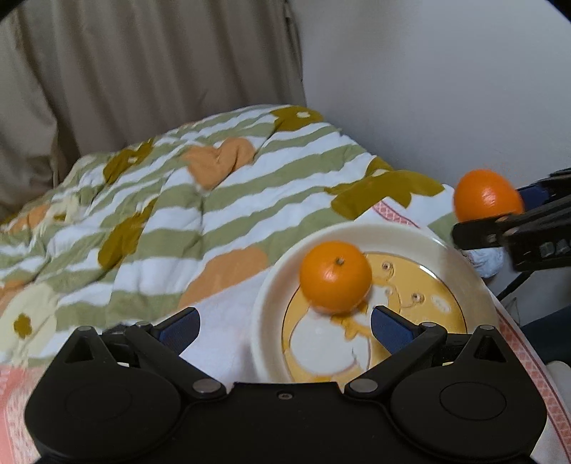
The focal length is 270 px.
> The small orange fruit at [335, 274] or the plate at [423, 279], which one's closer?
the small orange fruit
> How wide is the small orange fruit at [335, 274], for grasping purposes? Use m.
0.057 meters
